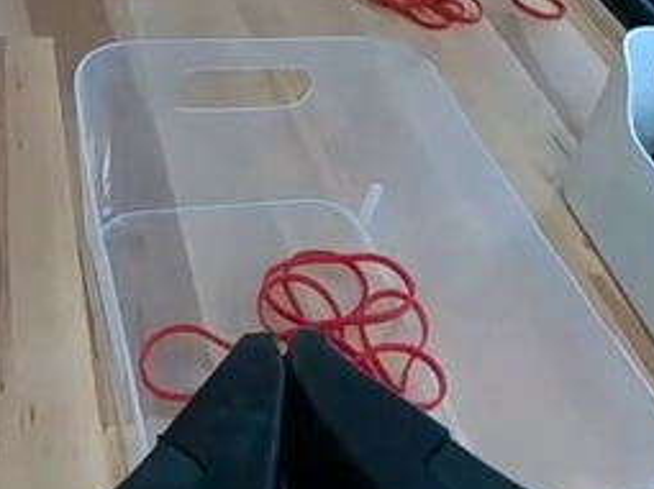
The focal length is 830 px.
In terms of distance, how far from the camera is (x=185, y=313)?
1.044ft

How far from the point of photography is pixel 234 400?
81 mm

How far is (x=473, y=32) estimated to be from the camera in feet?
1.687

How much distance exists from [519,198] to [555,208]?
0.057 feet

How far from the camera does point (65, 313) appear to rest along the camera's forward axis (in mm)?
304

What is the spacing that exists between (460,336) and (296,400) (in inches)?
10.56

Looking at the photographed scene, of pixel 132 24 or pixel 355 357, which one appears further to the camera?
pixel 132 24

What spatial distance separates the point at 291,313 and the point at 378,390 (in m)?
0.241

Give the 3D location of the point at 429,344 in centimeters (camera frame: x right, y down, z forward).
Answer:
(3.9, 3.9, 33.9)

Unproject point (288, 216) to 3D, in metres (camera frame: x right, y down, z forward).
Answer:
(-0.018, -0.013, 0.369)

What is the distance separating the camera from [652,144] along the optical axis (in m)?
0.425

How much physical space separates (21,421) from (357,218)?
17.4cm

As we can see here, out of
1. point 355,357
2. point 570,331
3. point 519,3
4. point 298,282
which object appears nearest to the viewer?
point 355,357

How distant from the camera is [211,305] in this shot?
1.064 feet

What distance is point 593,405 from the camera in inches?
13.37

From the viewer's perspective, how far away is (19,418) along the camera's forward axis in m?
0.271

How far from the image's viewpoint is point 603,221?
39.3cm

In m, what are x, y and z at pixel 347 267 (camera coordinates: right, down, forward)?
(0.007, 0.009, 0.352)

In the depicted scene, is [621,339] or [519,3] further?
[519,3]

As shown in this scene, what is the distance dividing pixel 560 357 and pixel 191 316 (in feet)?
0.494

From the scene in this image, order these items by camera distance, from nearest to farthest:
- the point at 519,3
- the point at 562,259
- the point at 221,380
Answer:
the point at 221,380 < the point at 562,259 < the point at 519,3

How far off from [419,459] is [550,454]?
26.5 centimetres

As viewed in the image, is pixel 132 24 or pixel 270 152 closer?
pixel 270 152
